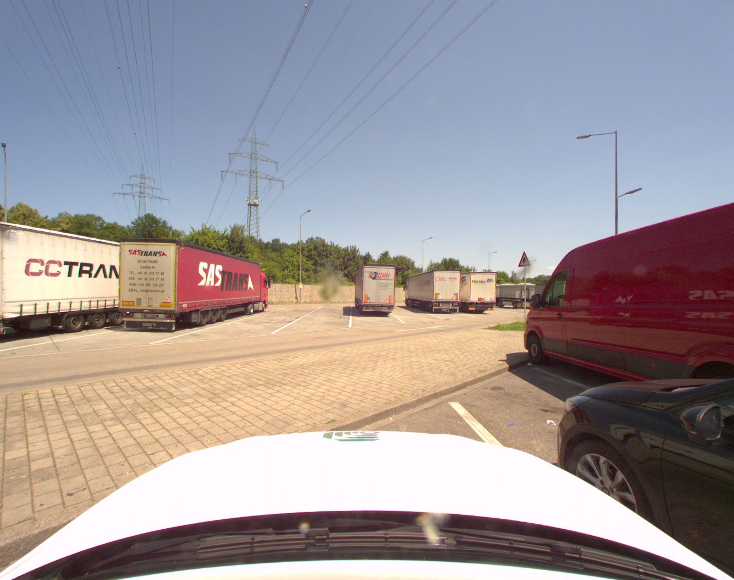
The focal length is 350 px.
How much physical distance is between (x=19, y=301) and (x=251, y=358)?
965 cm

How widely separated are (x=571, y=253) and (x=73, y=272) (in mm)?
17448

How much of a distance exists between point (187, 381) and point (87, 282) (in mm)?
12866

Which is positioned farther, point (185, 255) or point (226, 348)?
point (185, 255)

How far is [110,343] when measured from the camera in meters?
11.6

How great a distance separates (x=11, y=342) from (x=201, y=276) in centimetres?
745

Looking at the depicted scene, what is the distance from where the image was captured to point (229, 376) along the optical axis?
19.9 ft

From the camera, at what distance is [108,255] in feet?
51.8

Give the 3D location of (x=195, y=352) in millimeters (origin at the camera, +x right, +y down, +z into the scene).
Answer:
(-4938, 1770, 9631)

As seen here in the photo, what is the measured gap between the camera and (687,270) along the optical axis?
14.4ft

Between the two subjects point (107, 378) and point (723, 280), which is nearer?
point (723, 280)

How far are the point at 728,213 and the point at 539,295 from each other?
4.09m

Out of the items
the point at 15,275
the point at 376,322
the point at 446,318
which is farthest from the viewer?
the point at 446,318

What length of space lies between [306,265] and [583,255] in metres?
48.7

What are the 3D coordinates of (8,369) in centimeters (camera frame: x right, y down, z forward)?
(-799, 176, 723)

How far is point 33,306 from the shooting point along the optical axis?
39.2 ft

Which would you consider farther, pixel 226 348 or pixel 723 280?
pixel 226 348

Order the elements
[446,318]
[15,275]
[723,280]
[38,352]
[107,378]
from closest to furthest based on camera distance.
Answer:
[723,280]
[107,378]
[38,352]
[15,275]
[446,318]

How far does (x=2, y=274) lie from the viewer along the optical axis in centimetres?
1085

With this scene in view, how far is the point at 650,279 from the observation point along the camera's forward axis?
495cm

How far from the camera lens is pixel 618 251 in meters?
5.66

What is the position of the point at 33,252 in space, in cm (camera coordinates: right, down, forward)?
(-1206, -133, 1188)

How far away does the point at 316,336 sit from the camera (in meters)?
14.2
